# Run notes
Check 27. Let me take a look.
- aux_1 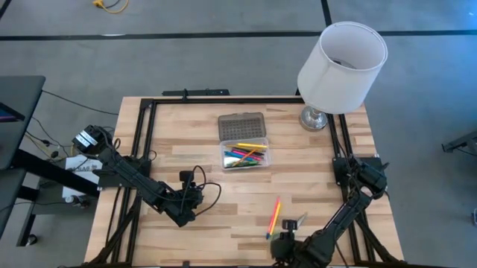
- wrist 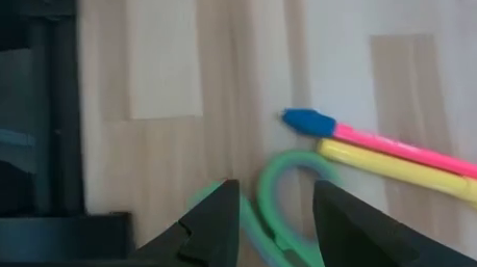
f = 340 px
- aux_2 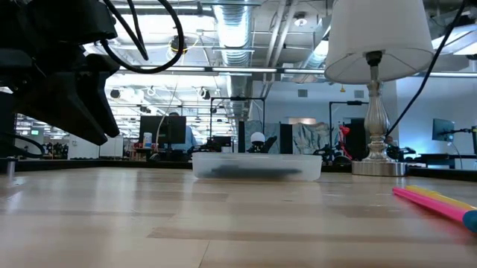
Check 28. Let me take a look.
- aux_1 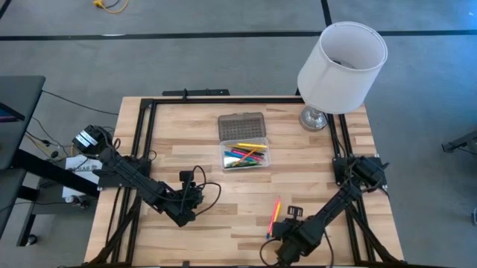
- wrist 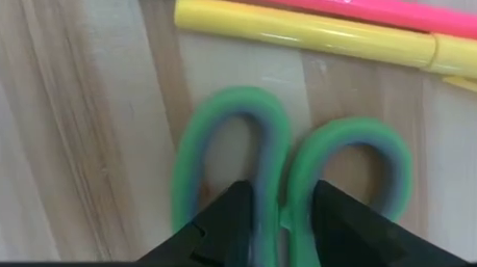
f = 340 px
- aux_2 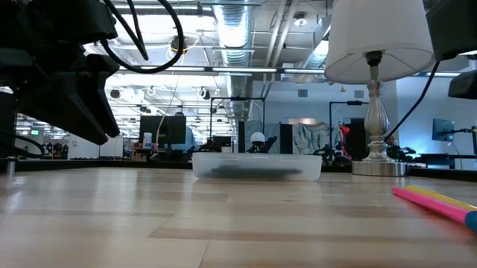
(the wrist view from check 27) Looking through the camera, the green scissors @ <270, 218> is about 6.2 inches away.
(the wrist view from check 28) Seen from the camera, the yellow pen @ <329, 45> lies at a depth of 3.4 inches.
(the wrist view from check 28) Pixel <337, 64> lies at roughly 3.6 inches from the camera.
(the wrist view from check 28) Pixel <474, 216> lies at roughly 4.2 inches from the camera.
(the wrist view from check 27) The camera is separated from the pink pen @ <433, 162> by 6.6 inches.
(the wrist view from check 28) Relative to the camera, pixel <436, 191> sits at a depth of 4.0 inches.
